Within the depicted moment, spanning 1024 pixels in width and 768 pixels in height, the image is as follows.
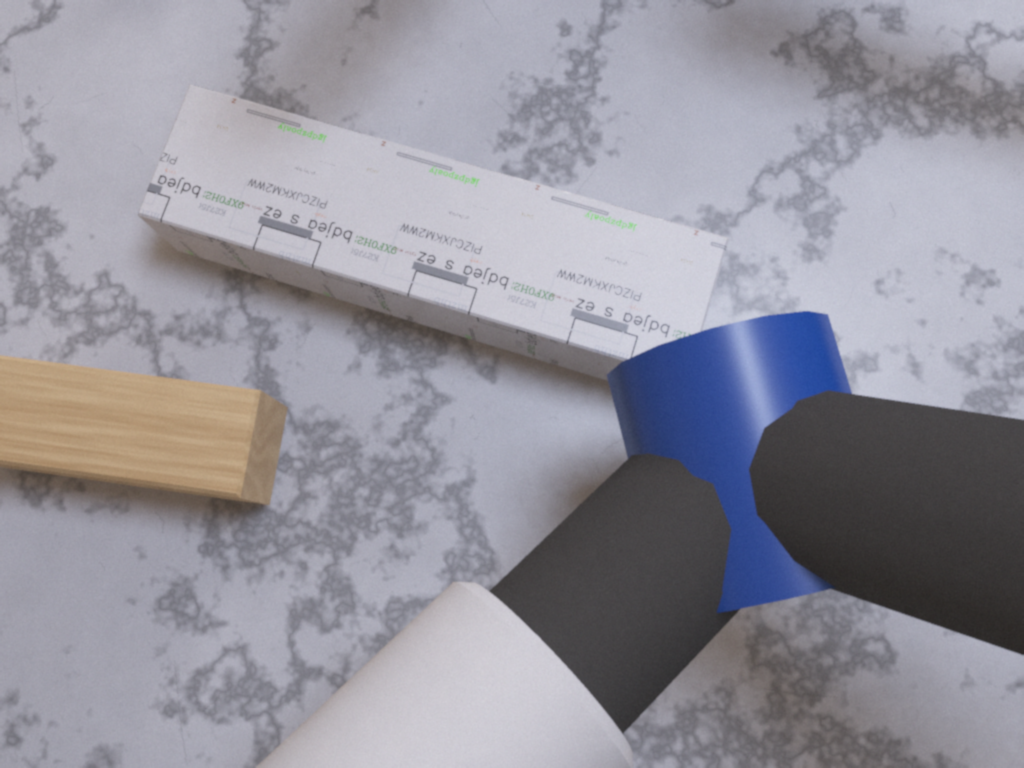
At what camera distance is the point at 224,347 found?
0.347 m

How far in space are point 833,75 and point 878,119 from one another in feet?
0.075

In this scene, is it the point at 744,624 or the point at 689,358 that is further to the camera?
the point at 744,624

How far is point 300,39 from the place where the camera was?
0.368 meters

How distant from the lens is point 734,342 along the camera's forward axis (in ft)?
0.730

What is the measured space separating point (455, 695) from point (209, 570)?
16.3 centimetres

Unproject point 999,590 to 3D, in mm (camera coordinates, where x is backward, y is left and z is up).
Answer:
(-172, -85, -36)

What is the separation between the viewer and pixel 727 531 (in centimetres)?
21.8

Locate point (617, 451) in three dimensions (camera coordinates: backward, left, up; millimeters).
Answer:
(-335, -36, -23)

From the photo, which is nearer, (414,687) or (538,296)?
(414,687)

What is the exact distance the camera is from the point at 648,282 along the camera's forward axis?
0.306 m

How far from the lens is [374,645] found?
0.326 m

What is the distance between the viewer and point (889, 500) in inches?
7.45

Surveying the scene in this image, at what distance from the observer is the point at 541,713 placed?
7.69 inches

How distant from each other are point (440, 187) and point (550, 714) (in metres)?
0.178

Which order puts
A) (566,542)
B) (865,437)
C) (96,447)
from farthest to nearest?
(96,447)
(566,542)
(865,437)

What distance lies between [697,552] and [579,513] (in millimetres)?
30
